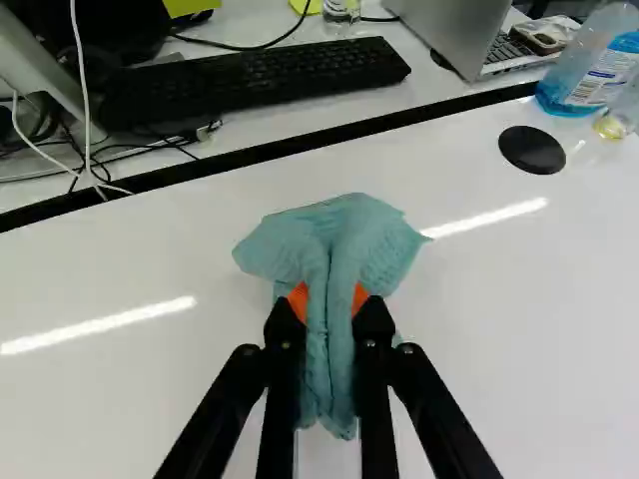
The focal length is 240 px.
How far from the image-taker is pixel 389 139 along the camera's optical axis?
336 mm

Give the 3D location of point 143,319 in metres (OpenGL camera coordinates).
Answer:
(-0.187, -0.072, -0.239)

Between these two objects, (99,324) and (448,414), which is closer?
(448,414)

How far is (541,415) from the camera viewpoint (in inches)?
7.96

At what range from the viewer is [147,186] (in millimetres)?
318

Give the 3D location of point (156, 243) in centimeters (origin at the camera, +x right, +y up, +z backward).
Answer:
(-19.8, 0.5, -27.4)

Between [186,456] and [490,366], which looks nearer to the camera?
[186,456]

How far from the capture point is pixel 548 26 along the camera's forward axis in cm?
40.1

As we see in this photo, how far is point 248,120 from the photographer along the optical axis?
1.137 feet

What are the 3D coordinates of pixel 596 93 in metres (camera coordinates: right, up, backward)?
(0.367, 0.213, -0.309)

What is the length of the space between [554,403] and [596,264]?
0.164m

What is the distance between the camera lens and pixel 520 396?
0.684ft

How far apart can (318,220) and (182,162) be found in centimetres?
24.7

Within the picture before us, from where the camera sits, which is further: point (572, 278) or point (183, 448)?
point (572, 278)

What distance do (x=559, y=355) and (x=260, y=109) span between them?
1.533ft

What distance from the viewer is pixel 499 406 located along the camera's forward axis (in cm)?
20.6

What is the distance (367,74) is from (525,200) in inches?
10.85

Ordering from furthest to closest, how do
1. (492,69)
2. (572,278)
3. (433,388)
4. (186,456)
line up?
(492,69) > (572,278) > (433,388) > (186,456)

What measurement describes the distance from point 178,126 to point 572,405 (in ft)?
1.769

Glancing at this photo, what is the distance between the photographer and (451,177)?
0.308 metres

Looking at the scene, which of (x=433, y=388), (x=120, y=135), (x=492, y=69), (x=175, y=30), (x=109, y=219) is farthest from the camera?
(x=175, y=30)

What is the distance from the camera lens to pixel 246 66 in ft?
1.149

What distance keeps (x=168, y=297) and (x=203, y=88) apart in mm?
283
